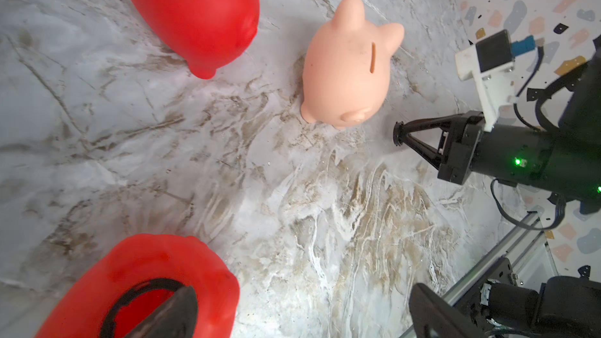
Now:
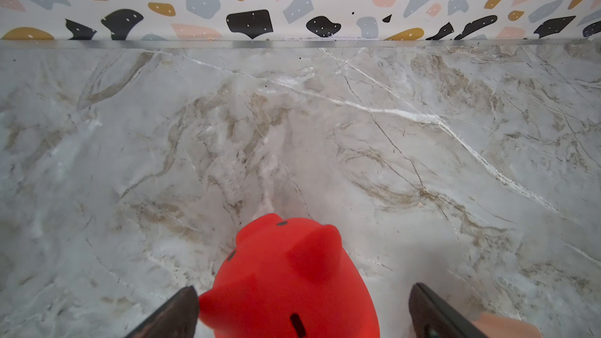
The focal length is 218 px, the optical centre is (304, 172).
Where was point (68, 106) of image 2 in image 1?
out of view
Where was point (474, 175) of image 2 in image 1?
out of view
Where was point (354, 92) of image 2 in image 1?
out of view
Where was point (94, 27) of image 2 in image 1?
out of view
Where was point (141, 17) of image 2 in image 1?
out of view
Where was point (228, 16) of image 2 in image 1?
out of view
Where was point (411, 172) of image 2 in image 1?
out of view
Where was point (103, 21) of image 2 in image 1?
out of view
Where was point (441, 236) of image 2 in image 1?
[314, 15]
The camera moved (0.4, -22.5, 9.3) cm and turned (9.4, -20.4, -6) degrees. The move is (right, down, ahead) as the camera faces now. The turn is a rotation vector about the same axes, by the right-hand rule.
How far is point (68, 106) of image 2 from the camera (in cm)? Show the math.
Match in image 1: out of view, so can't triangulate
Estimated depth ~ 22.6 cm
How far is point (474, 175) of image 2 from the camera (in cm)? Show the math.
Match in image 1: out of view, so can't triangulate
Estimated depth ~ 26.7 cm
